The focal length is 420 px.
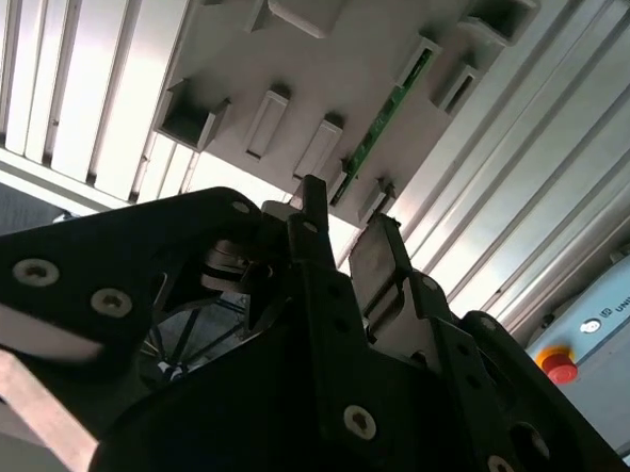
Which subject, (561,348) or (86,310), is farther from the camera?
(561,348)

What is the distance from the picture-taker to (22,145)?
0.37 meters

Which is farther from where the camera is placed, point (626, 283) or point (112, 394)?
point (626, 283)

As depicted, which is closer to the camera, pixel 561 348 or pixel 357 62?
pixel 357 62

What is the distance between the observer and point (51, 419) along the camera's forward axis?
6.4 cm

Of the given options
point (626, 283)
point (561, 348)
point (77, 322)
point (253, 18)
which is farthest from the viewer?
point (561, 348)

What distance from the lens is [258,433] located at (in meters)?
0.07

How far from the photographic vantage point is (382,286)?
0.13 meters

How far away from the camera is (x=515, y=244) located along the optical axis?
1.280 feet

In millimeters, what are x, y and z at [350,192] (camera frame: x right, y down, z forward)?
(30, -37, 364)

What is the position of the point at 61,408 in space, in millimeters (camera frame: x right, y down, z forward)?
(-38, 26, 62)

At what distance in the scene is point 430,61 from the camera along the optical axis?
287 millimetres

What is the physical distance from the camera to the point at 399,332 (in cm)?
11.5

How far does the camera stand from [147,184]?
0.38 metres

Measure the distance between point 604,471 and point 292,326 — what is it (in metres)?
0.07

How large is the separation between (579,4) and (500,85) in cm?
6.9

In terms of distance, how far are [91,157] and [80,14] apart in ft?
0.37

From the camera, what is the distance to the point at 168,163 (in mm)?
371

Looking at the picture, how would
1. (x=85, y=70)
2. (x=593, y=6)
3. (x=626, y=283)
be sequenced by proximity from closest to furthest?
(x=593, y=6)
(x=85, y=70)
(x=626, y=283)

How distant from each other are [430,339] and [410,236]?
302 mm

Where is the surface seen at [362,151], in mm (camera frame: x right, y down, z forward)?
(38, -66, 331)

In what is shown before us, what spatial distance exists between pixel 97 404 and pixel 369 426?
42 millimetres

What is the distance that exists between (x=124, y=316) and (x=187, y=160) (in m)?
0.32
